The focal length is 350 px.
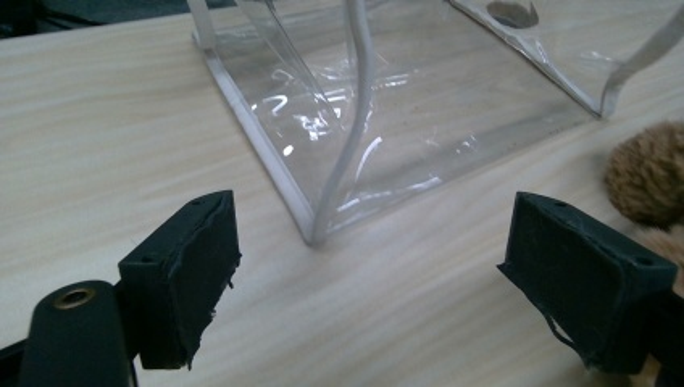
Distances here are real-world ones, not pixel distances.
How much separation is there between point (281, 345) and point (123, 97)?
19.9cm

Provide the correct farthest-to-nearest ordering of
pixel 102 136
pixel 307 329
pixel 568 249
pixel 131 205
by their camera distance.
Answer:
pixel 102 136
pixel 131 205
pixel 307 329
pixel 568 249

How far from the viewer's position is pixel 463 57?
294 mm

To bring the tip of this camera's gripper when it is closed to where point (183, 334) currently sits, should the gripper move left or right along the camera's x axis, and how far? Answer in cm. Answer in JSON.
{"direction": "left", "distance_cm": 4.0}

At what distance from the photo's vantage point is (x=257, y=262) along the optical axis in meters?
0.180

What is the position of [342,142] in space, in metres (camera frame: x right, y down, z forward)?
(0.001, -0.034, 0.231)

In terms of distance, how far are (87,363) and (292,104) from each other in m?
0.218

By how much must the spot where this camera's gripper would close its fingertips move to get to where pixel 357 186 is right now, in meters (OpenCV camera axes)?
(0.000, -0.012, 0.099)

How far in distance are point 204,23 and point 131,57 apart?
0.213 ft

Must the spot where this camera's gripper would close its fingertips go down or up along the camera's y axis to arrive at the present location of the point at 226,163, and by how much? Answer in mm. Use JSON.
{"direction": "up", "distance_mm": 26}

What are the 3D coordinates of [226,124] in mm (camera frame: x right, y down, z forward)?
(-76, -46, 232)

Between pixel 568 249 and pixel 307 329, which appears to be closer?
pixel 568 249

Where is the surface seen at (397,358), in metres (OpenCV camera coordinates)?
(0.026, 0.076, 0.160)

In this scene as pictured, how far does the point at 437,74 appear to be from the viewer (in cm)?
27.9

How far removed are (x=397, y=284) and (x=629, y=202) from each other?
15.7 cm

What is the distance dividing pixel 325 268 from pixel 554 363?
0.387 ft

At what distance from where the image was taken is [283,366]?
0.506 feet

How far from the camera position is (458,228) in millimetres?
201

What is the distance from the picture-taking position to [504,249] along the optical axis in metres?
0.196

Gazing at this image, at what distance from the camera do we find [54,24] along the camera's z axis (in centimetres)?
125.6

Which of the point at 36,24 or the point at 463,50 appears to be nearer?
the point at 463,50

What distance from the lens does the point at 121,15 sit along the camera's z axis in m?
1.332

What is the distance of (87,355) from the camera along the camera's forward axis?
4.9 centimetres

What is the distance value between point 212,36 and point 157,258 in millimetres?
244

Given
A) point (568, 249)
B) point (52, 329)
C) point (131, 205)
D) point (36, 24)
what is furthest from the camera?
point (36, 24)

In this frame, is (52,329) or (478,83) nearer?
(52,329)

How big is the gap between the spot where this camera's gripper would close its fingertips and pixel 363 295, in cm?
7.5
